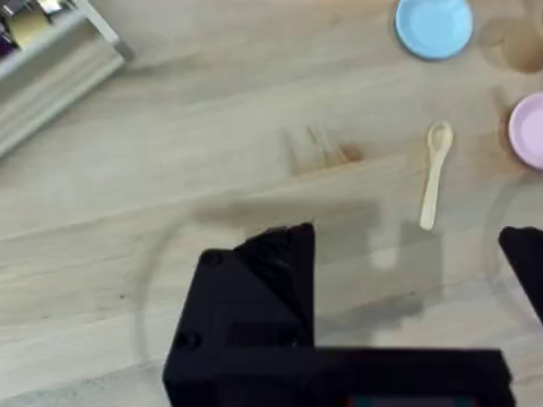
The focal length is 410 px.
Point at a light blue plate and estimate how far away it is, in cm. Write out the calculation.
Position in the image: (433, 22)
Endpoints: (397, 29), (472, 29)
Apparent span = 472 - 397 = 75 px
Physical span: about 7.7 cm
Depth = focal length * physical span / apparent span = 410 * 7.7 / 75 = 42.1 cm
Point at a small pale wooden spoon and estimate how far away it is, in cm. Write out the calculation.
Position in the image: (440, 136)
Endpoints: (432, 228), (441, 122)
Apparent span = sqrt((441 - 432)^2 + (228 - 122)^2) = 106 px
Physical span: about 10.7 cm
Depth = focal length * physical span / apparent span = 410 * 10.7 / 106 = 41.4 cm
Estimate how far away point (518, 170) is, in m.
0.418
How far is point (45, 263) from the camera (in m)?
0.372
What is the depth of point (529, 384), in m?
0.402
